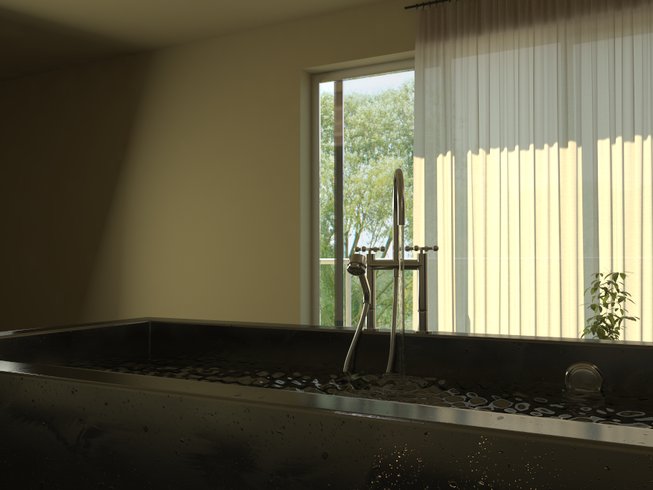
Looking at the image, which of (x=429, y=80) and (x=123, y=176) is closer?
(x=429, y=80)

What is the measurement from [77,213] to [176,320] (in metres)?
3.76

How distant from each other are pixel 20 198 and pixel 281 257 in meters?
2.85

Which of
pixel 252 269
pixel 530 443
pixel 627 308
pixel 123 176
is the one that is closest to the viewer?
pixel 530 443

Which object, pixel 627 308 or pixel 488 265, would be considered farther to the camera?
pixel 488 265

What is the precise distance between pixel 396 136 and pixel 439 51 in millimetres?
627

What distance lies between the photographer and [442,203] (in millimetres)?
4090

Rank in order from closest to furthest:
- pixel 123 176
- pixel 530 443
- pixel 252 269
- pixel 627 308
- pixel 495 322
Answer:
pixel 530 443 → pixel 627 308 → pixel 495 322 → pixel 252 269 → pixel 123 176

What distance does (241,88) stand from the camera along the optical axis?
486 centimetres

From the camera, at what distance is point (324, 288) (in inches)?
185

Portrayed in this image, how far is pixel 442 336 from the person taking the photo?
1.82 meters

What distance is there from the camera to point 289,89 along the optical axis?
467cm

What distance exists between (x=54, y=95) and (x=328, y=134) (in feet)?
8.89

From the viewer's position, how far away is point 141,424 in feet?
3.43

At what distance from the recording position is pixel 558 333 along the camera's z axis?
12.4ft

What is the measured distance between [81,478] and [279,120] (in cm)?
382

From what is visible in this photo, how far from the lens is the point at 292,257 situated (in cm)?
463

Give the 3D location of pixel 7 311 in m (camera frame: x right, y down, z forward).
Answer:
(-2.94, 0.61, 6.03)

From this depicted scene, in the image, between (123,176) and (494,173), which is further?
(123,176)

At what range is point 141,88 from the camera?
5.32m

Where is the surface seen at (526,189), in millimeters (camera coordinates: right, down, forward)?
(1157, -322, 3852)

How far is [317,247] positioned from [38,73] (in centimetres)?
319

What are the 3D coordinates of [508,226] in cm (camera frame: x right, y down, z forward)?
(107, -11, 389)
